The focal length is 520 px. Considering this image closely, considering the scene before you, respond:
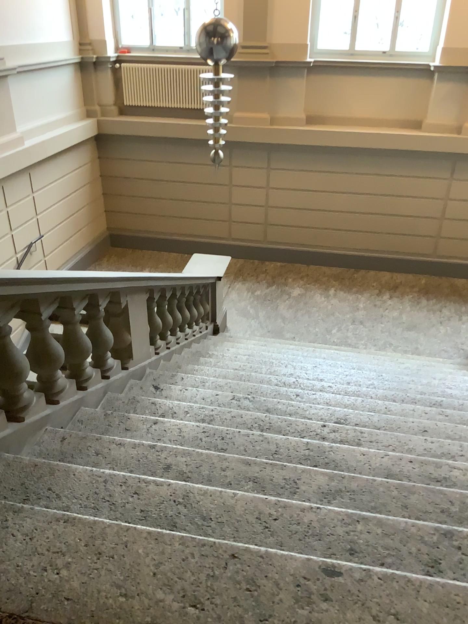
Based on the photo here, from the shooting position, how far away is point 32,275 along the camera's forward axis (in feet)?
7.21

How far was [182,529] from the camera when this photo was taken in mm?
1785

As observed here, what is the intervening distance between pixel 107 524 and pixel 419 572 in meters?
1.00

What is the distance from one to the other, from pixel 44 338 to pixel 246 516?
1242mm

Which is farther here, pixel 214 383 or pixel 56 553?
pixel 214 383

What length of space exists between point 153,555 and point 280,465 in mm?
938

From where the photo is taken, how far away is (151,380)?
367cm

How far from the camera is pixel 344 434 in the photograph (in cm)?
296

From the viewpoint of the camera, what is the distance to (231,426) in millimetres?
2869

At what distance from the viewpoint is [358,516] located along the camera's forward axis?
1.93m

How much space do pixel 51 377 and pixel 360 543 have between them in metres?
1.60

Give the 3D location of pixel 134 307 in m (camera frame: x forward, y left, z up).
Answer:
(3.60, 0.69, -0.01)

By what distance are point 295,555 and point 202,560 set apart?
0.93 feet

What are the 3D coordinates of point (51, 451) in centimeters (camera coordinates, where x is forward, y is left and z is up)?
(229, 80, -64)

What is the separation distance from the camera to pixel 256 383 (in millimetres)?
3965

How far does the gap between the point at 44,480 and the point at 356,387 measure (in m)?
2.65

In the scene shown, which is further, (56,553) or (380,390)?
(380,390)

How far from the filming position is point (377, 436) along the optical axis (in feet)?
9.66

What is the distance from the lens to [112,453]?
7.65ft

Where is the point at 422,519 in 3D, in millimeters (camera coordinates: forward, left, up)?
(1933, -705, -800)
